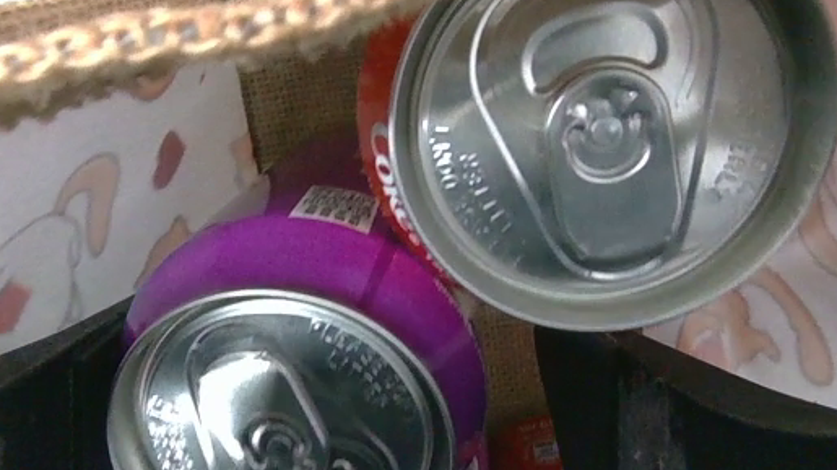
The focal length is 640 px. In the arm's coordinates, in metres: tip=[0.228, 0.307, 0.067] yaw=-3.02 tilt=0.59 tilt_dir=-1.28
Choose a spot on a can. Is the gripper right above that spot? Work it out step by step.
Can: at (296, 417)
Spot straight below the gripper: (369, 296)
Gap right in the image ≈ -0.003 m
Gap up in the image ≈ 0.008 m, after correcting for the viewing angle (in raw pixels, the point is below the landing spot)
Image right, in the arm's axes = (cos(yaw), sin(yaw)) = (cos(-3.02), sin(-3.02)) = (-0.993, -0.121)
Image up, in the arm's axes = (-sin(yaw), cos(yaw)) = (0.121, -0.993)
Move = gap right × image right + gap up × image up = -0.003 × (-0.993, -0.121) + 0.008 × (0.121, -0.993) = (0.004, -0.008) m
New position = tip + move = (0.228, 0.307) + (0.004, -0.008) = (0.232, 0.299) m
Distance to move = √(0.004² + (-0.008)²) = 0.009 m
Lined up (within 0.02 m)? 0.009 < 0.02, so yes
